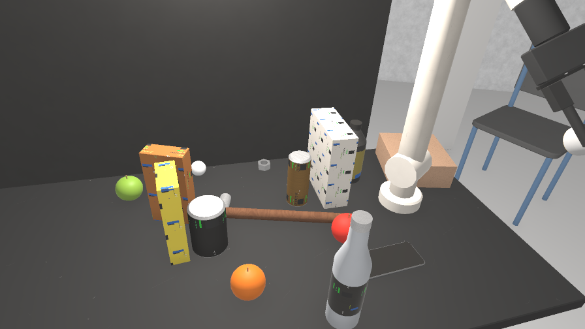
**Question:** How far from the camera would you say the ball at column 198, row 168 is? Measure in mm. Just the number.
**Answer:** 951

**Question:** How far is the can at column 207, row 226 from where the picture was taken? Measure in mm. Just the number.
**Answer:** 689

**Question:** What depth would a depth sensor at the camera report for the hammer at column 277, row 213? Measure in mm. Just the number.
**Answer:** 828

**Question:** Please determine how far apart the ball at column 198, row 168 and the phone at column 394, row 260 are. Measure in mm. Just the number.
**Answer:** 534

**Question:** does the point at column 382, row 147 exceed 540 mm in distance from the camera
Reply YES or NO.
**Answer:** YES.

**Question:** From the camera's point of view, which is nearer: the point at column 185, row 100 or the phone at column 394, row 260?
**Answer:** phone at column 394, row 260

